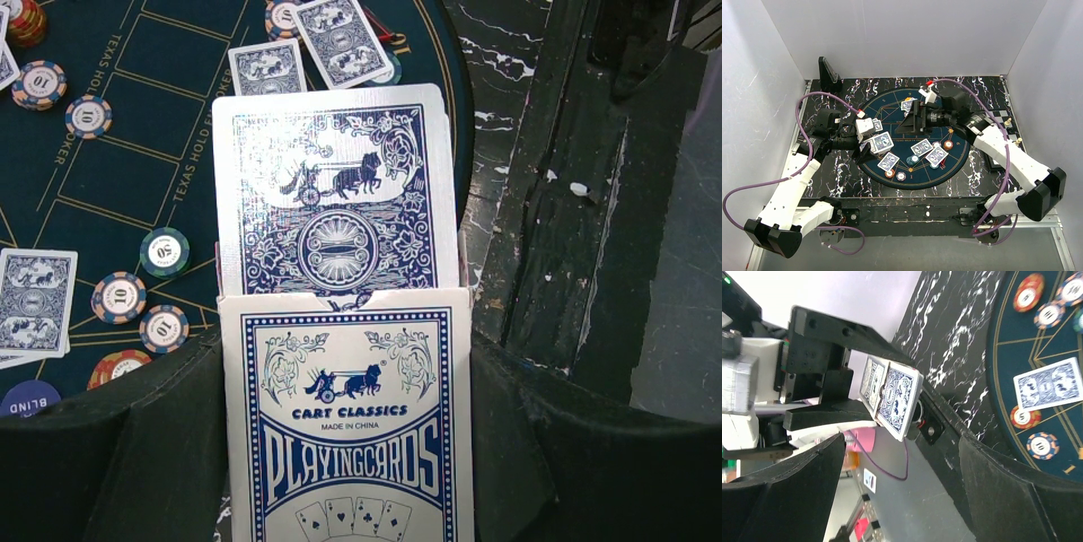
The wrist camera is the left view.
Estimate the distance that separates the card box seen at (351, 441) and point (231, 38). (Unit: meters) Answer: 0.410 meters
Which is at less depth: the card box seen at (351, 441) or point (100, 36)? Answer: The card box seen at (351, 441)
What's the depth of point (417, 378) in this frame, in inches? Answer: 3.6 inches
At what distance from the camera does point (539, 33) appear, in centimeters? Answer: 43.3 centimeters
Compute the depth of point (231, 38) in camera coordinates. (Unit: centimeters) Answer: 40.8 centimeters
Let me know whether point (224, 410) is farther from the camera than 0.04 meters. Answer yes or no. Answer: Yes
